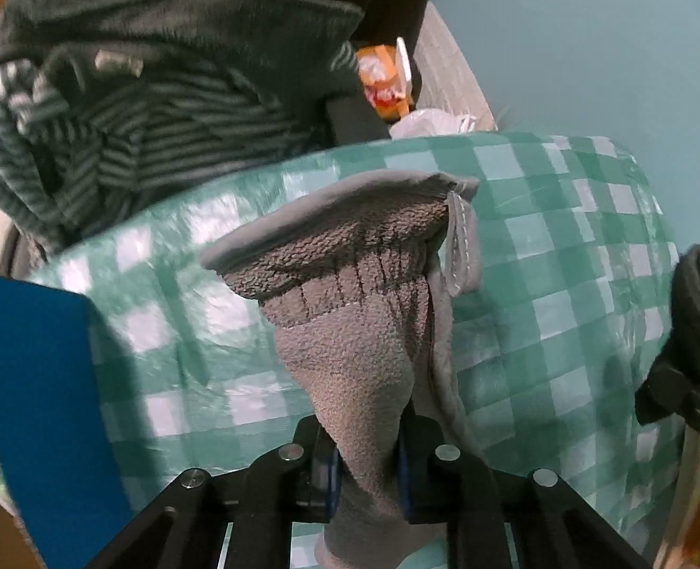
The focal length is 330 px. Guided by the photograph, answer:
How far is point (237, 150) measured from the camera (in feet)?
1.27

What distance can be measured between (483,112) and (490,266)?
22.00 inches

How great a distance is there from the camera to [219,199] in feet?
0.68

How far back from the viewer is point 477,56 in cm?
53.6

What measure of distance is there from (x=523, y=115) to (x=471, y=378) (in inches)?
20.04

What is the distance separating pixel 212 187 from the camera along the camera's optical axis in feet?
0.69

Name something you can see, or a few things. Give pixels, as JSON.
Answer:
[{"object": "blue flat panel", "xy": [36, 399]}]

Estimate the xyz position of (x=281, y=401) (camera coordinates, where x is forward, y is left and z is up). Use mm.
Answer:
(187, 43, -71)

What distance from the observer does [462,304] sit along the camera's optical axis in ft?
0.65

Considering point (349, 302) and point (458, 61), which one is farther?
point (458, 61)

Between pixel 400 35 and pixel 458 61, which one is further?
pixel 400 35

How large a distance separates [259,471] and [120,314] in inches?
7.58

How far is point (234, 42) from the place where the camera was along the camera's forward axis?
22.3 cm

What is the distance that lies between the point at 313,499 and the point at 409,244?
7.0cm

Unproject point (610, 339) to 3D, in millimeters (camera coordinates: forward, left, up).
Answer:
(193, -206, -40)

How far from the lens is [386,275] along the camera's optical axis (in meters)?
0.09

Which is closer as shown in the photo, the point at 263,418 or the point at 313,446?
the point at 313,446

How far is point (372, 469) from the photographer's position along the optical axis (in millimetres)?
80
